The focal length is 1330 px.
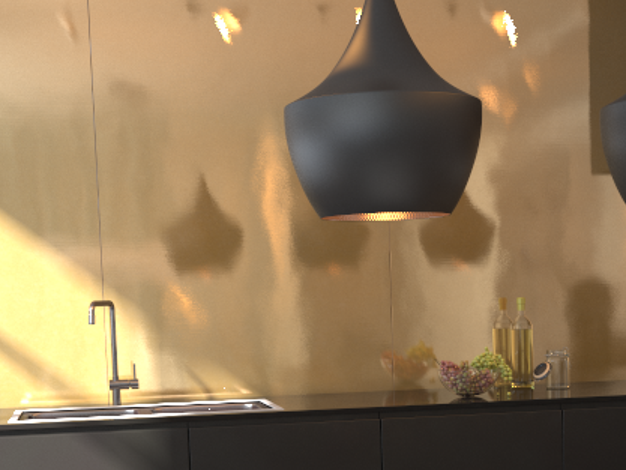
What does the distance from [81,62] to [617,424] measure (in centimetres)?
228

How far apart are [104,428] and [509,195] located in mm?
1876

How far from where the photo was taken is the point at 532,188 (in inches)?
204

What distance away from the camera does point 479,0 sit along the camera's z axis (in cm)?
517

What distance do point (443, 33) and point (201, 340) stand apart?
146 centimetres

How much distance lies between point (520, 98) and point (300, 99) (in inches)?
103

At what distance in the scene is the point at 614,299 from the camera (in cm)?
521

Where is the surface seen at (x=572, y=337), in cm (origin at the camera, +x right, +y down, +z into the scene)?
(102, 40, 517)

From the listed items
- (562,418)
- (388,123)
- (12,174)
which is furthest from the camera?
(12,174)

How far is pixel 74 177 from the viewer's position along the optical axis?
489 cm

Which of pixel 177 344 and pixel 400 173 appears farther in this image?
pixel 177 344

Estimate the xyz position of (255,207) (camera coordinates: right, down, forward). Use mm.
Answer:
(-210, -95, 4991)

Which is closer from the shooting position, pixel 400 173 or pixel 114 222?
pixel 400 173

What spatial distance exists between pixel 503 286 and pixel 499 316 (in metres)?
0.12

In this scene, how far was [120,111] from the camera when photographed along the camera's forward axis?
493 centimetres

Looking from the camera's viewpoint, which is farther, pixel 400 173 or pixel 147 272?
pixel 147 272

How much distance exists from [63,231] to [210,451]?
111 cm

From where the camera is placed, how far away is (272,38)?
503 cm

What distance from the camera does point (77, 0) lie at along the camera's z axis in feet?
16.2

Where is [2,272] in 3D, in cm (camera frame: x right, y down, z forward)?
(-111, 14, 482)

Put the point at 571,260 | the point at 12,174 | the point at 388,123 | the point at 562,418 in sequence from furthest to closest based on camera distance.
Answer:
the point at 571,260, the point at 12,174, the point at 562,418, the point at 388,123

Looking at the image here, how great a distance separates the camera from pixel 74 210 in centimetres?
488

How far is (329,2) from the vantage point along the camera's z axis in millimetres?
5075
